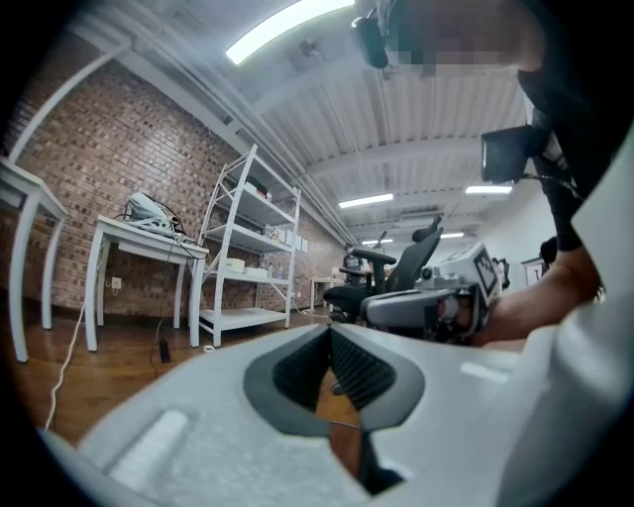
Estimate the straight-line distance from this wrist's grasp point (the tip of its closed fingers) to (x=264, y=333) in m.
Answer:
1.587

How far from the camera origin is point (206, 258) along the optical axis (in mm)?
1402

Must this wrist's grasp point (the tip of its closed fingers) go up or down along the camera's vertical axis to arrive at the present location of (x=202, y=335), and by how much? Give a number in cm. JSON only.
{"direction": "down", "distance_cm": 67.2}

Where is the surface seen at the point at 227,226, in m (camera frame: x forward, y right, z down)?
(1.116, -0.770, -0.218)

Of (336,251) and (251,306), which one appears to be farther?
(336,251)

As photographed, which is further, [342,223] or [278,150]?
[342,223]

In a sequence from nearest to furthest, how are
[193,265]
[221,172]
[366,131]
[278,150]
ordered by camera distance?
[193,265], [221,172], [366,131], [278,150]

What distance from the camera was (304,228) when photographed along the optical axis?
342.0cm

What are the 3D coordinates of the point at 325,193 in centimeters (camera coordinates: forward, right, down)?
(372.1, 13.7, -153.1)

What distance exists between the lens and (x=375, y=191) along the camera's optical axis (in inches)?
139.03

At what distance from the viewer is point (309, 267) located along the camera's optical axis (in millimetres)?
3520

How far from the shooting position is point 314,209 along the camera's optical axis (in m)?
3.928

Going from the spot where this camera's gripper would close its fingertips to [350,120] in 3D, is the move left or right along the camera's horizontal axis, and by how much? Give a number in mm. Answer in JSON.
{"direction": "right", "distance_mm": 443}

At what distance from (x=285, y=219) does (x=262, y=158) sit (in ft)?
4.504

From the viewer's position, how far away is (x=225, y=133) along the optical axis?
1.525 meters

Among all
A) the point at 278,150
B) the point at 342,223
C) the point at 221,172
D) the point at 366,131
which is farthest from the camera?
the point at 342,223

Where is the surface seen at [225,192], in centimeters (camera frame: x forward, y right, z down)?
(157.8, -115.7, -73.4)

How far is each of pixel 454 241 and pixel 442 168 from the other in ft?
11.580

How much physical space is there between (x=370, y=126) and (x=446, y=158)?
167.9 cm

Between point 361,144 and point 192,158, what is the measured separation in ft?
8.203

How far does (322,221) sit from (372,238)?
7.789 ft

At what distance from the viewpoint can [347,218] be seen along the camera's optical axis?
4962mm

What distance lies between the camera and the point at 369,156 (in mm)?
2224

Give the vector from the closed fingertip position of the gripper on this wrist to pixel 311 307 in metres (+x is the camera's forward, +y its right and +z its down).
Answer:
(2.960, -0.190, 1.122)

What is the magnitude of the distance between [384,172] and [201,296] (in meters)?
3.754

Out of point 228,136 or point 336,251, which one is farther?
point 336,251

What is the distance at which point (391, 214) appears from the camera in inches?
174.09
